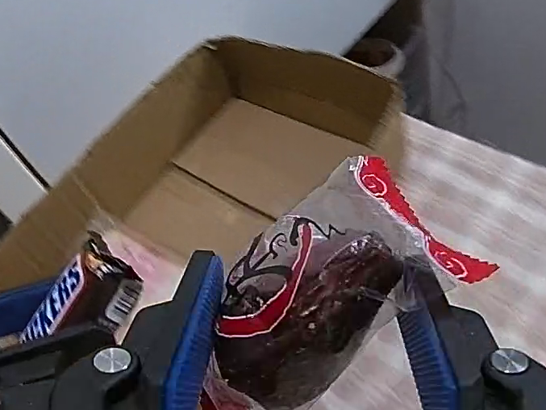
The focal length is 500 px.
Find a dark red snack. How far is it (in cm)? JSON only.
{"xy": [306, 294], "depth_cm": 9.6}
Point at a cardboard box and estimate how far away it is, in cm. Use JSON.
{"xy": [243, 127], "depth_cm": 37.2}
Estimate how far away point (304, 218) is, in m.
0.108
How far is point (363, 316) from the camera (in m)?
0.097
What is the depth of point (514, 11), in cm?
68.6
